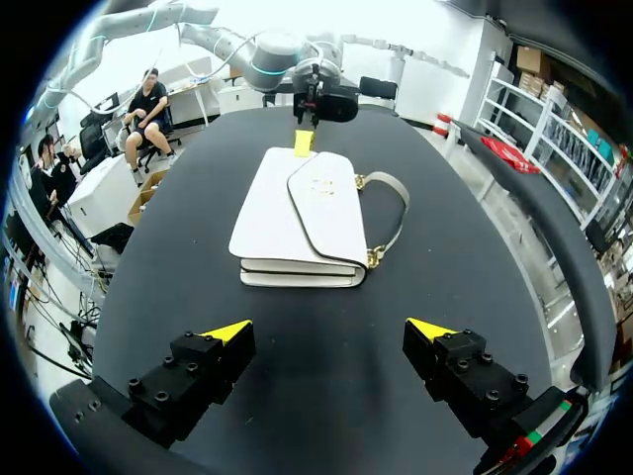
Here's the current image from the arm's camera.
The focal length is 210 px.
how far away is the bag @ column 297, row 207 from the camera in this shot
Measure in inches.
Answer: 8 inches.
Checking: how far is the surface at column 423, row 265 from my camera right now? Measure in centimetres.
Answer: 26 centimetres.
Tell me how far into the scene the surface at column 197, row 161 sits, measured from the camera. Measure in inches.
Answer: 14 inches.
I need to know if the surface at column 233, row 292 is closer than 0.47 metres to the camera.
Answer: Yes.
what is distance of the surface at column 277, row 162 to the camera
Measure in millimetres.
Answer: 261 millimetres.
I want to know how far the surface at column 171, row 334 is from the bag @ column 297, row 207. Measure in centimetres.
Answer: 20 centimetres.
